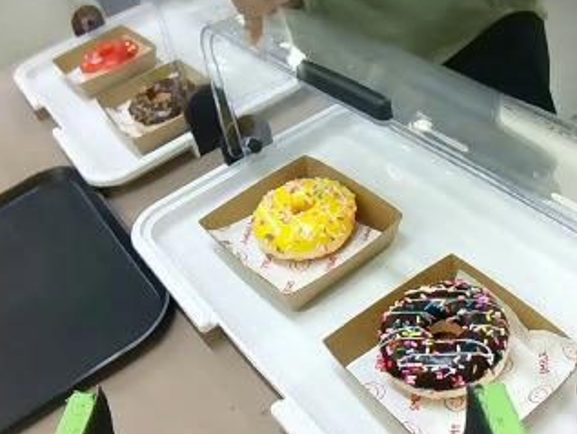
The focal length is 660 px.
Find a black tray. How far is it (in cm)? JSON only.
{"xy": [28, 294], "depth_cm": 60.8}
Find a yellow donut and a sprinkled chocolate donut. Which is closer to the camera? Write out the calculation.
Yellow donut: at (303, 217), depth ≈ 56.5 cm
Sprinkled chocolate donut: at (445, 334), depth ≈ 44.6 cm
Compare the depths: 44.6 < 56.5
Closer: sprinkled chocolate donut
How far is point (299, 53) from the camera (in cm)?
47.1
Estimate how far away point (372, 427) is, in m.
0.434
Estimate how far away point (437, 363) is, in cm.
42.4
